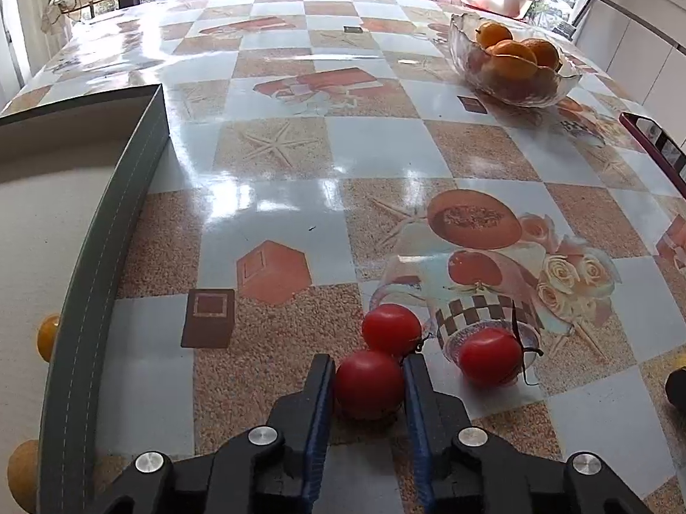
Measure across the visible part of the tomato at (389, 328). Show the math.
True size: about 2.1 cm
Opposite edges: (363, 320), (421, 338)
Apparent size = sqrt((421 - 363)^2 + (338 - 320)^2) = 61 px
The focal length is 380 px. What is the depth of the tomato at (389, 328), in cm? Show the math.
Distance from the camera = focal length * true size / apparent size = 380 * 2.1 / 61 = 13.1 cm
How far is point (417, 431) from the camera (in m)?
0.085
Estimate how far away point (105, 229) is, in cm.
12.0
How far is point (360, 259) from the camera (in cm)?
16.2
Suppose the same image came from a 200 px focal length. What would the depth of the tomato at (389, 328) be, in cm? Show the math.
Distance from the camera = focal length * true size / apparent size = 200 * 2.1 / 61 = 6.9 cm
